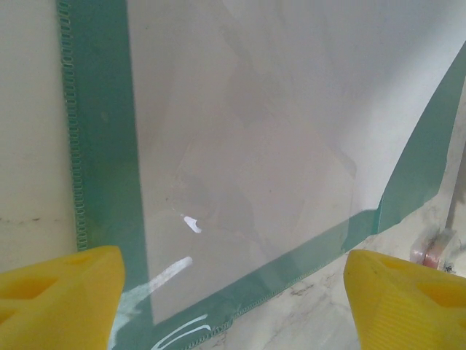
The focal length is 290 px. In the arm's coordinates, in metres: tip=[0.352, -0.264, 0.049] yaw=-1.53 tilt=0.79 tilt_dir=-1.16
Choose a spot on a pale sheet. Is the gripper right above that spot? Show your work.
Pale sheet: pixel (247, 131)
Spot straight below the gripper: (175, 226)
Error right in the image ≈ 0.042 m
Error up in the image ≈ 0.037 m
Image right, in the arm's axes = (cos(yaw), sin(yaw)) = (cos(-1.53), sin(-1.53)) = (0.041, -0.999)
Image up, in the arm's axes = (-sin(yaw), cos(yaw)) = (0.999, 0.041)
Move = error right × image right + error up × image up = 0.042 × (0.041, -0.999) + 0.037 × (0.999, 0.041) = (0.039, -0.040) m
New position = tip + move = (0.352, -0.264) + (0.039, -0.040) = (0.391, -0.304) m
Distance to move = √(0.039² + (-0.040)²) = 0.056 m
Lined up (within 0.02 m)? 0.056 ≥ 0.02, so no
